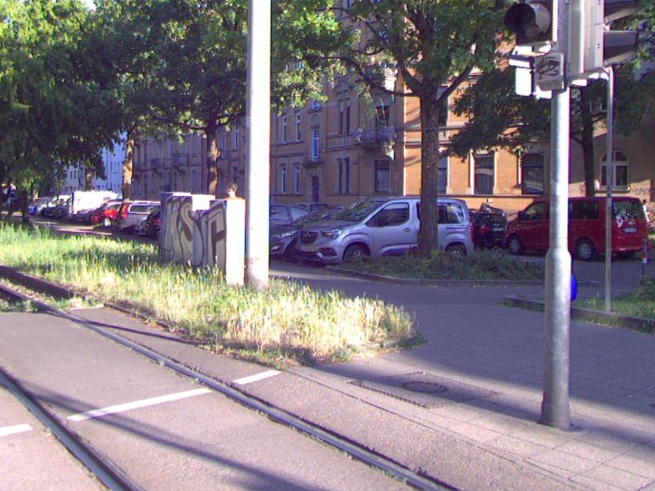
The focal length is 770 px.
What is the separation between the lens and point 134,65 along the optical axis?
86.7 feet

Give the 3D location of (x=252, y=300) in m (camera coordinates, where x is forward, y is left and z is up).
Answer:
(8.59, 0.85, -0.58)

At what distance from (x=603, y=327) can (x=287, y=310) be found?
4136mm

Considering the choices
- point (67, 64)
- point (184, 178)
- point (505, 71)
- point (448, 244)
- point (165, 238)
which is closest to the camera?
point (165, 238)

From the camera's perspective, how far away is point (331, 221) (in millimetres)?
18081

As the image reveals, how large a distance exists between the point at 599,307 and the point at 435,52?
5.77 m

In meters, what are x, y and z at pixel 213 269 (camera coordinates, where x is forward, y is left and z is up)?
(10.20, 1.53, -0.32)

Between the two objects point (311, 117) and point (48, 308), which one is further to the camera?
point (311, 117)

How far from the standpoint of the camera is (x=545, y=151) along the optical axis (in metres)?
41.6

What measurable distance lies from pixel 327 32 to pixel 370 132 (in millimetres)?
28085

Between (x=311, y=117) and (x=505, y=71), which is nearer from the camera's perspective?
(x=505, y=71)

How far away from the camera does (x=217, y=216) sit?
1126 cm

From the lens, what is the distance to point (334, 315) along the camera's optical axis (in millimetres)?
8101

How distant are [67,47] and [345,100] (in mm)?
24614

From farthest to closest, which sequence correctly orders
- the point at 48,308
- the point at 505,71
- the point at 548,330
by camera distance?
the point at 505,71 → the point at 48,308 → the point at 548,330

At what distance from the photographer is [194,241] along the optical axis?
1214 cm

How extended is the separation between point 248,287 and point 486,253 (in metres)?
8.78

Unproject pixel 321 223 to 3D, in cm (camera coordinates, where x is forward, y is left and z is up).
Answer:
(1812, 18, 51)

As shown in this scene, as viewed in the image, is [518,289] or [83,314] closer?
[83,314]

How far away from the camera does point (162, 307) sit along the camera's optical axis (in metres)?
9.03

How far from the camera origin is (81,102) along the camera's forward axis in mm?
26188

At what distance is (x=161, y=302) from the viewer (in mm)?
9114

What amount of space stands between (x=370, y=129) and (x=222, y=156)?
2487 centimetres
